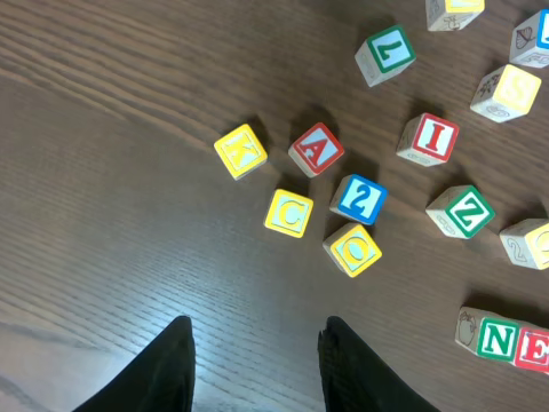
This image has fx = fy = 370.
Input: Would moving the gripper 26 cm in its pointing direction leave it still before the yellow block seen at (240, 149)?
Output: no
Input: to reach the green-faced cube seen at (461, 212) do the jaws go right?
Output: yes
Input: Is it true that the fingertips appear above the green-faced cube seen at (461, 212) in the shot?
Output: No.
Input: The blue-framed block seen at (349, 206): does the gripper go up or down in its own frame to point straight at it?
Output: Move the gripper down.
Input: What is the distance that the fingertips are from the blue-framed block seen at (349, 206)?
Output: I estimate 0.197 m.
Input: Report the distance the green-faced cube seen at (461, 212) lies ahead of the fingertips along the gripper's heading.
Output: About 0.177 m.
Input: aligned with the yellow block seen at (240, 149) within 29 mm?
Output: yes
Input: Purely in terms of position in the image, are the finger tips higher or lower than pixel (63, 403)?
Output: The finger tips are higher in the image.
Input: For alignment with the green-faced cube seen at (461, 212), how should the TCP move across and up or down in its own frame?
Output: Go 0.156 m right and 0.054 m down.
